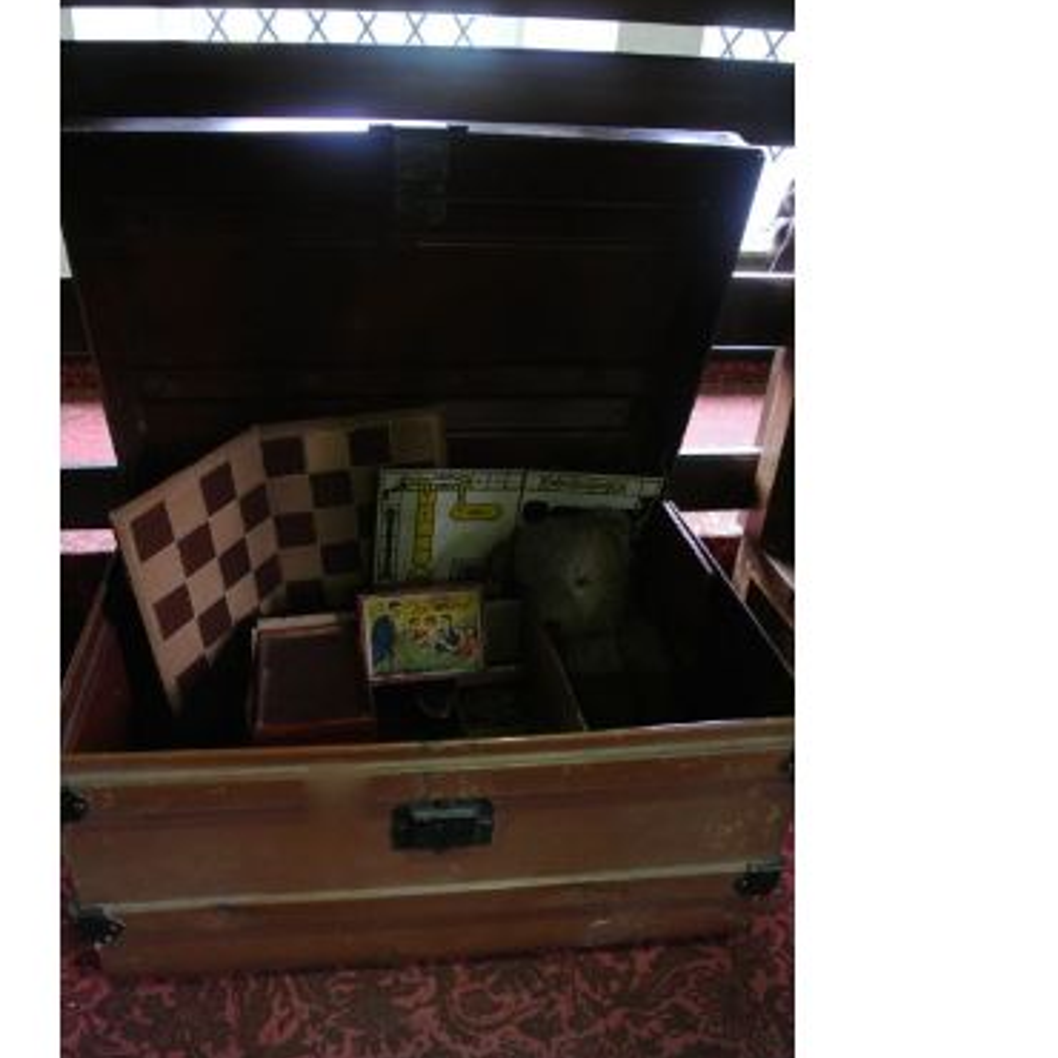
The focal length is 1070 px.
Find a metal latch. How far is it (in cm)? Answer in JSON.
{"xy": [444, 824], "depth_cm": 110.6}
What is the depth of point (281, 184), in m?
1.163
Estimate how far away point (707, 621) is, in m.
1.398
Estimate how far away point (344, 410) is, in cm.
139.6
